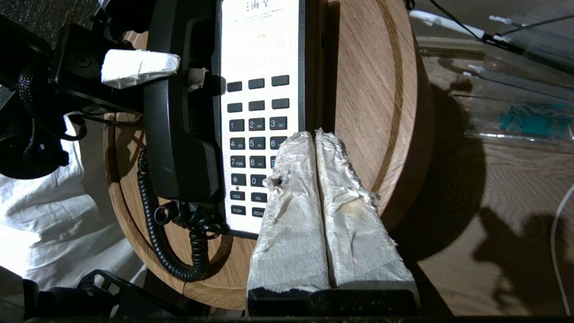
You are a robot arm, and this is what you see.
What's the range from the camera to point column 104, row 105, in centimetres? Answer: 27.3
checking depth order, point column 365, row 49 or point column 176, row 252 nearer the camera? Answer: point column 365, row 49
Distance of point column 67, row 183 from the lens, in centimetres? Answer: 56.2
